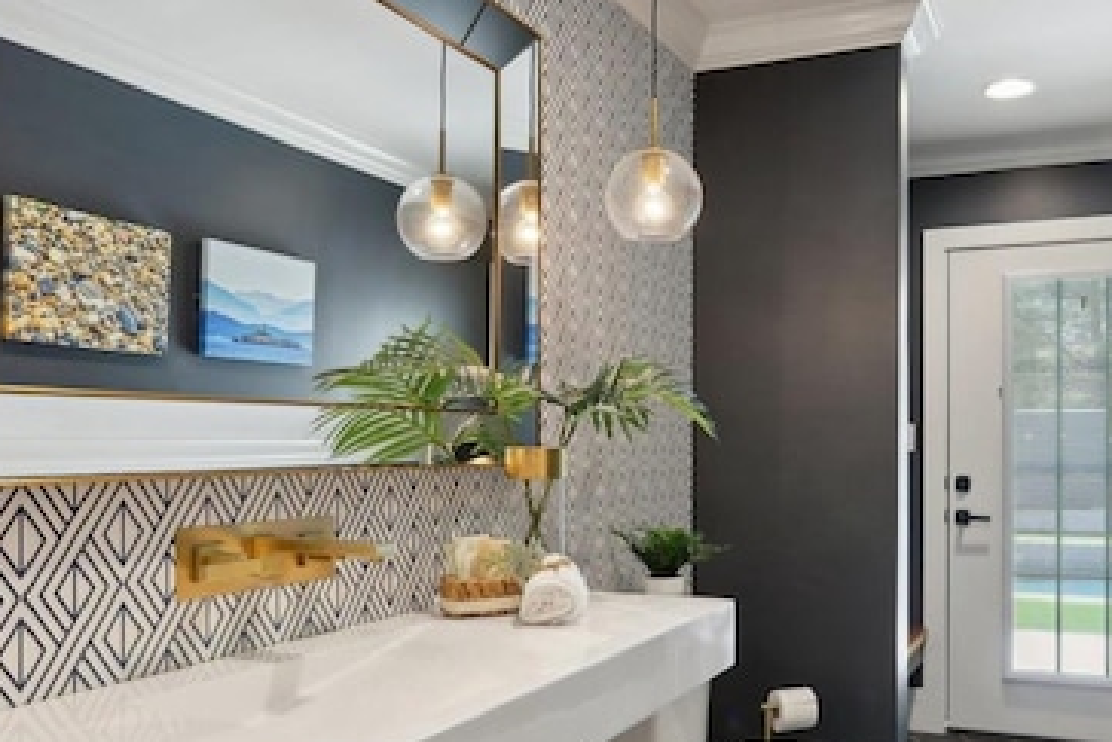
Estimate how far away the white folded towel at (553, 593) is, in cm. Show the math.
Edges: (553, 553), (553, 625)
Actual size: about 13.3 cm
Size in the image = 625 - 553 = 72 px
Focal length: about 1020 px
Depth = focal length * actual size / size in the image = 1020 * 13.3 / 72 = 188.4 cm
